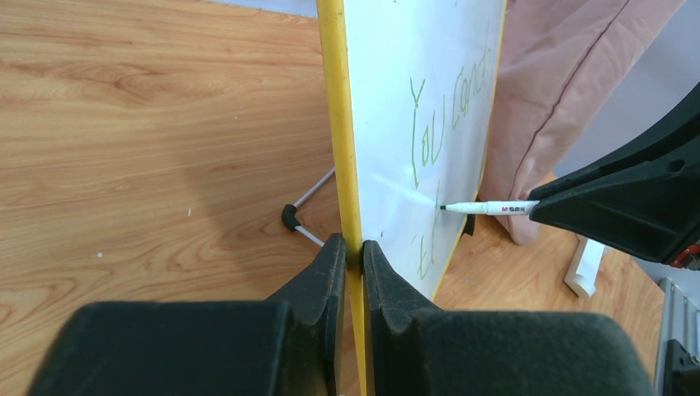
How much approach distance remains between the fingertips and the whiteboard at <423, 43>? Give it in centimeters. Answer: Still 7.7 centimeters.
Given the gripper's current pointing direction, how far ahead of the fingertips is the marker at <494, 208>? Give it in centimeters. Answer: 7.9 centimeters forward.
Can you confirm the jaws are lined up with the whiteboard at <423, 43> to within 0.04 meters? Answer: no
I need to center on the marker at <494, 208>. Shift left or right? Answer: Hmm, right.
